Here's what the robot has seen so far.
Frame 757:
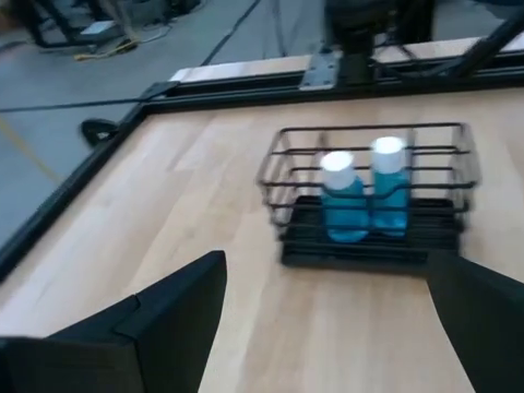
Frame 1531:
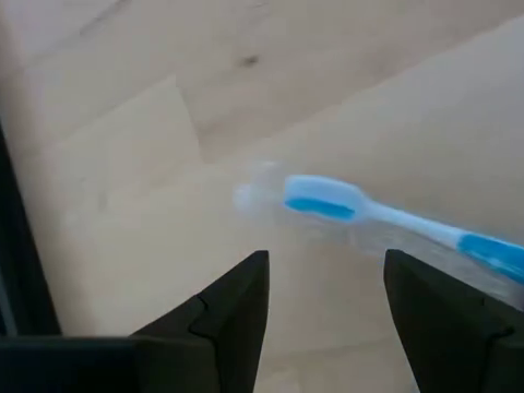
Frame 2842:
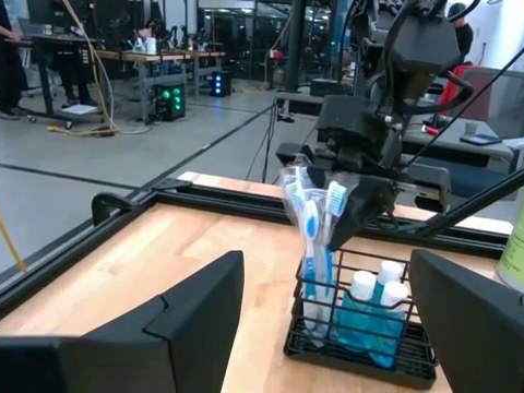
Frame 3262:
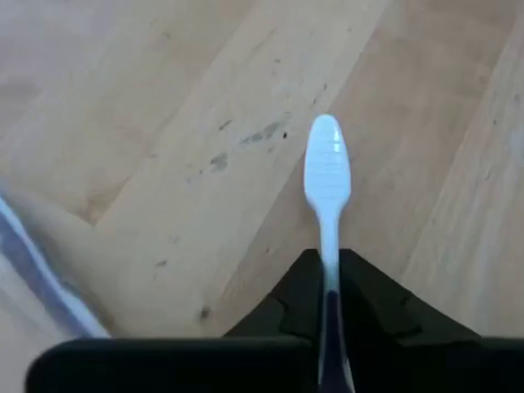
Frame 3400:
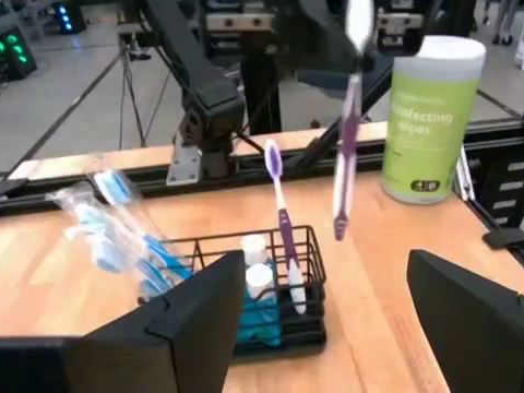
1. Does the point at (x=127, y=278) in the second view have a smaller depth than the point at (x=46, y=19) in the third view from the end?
Yep
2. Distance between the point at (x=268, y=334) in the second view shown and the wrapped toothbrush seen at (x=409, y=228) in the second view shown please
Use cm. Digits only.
7.4
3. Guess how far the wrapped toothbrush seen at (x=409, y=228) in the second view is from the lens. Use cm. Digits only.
12.6
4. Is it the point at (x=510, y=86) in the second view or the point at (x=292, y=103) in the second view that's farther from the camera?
point at (x=292, y=103) in the second view
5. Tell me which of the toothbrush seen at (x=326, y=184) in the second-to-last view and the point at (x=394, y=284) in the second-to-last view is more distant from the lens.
toothbrush seen at (x=326, y=184) in the second-to-last view
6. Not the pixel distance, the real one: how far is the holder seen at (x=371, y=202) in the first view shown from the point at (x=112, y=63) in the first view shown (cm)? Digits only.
407.0
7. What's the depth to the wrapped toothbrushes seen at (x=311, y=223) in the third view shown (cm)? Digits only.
28.6
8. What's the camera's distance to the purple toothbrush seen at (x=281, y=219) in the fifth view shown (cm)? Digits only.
32.8
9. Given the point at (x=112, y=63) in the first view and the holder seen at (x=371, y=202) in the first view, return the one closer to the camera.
holder seen at (x=371, y=202) in the first view
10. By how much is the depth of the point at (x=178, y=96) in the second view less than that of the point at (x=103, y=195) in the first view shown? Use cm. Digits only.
32.4
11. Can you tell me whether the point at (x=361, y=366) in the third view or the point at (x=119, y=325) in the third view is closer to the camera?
point at (x=119, y=325) in the third view
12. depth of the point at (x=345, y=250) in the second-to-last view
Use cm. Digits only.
10.3
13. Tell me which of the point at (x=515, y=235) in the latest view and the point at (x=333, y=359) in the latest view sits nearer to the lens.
point at (x=333, y=359) in the latest view
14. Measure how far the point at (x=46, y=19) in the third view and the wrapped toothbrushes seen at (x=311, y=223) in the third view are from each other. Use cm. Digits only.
481.4
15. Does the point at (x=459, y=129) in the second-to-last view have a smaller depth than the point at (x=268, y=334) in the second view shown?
Yep
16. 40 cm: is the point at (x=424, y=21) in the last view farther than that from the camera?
Nope
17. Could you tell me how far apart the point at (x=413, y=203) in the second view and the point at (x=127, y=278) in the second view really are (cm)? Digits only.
13.7
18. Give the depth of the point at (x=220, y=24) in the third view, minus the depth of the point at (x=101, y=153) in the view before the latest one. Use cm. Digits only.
547.8
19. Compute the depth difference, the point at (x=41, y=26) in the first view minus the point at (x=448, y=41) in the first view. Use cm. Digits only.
418.0
